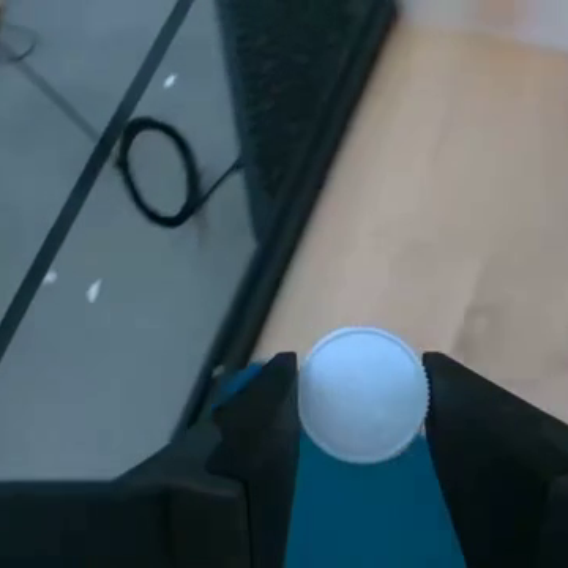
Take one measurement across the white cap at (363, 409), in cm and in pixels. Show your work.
True size ≈ 2.6 cm
Edges: (363, 327), (363, 463)
Apparent size = 463 − 327 = 136 px
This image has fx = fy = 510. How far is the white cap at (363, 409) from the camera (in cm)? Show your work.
Depth = focal length × true size ÷ apparent size = 510 × 2.6 ÷ 136 = 9.8 cm
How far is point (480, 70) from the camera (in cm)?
33.7
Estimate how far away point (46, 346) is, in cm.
138.2
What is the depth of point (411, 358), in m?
0.101
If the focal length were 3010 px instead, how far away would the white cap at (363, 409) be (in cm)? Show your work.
Depth = focal length × true size ÷ apparent size = 3010 × 2.6 ÷ 136 = 57.5 cm
